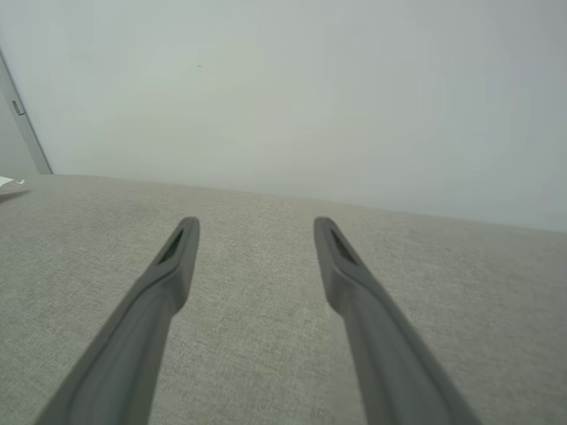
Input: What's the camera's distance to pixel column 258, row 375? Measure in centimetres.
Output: Approximately 16.5 centimetres
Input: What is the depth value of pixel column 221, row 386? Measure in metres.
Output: Approximately 0.159 metres
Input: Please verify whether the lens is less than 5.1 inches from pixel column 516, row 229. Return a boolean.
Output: False
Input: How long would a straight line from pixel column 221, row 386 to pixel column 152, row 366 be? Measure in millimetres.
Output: Approximately 112 millimetres
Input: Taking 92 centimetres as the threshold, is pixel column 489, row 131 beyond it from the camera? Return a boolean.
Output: False
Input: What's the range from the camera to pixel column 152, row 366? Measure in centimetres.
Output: Approximately 6.6 centimetres
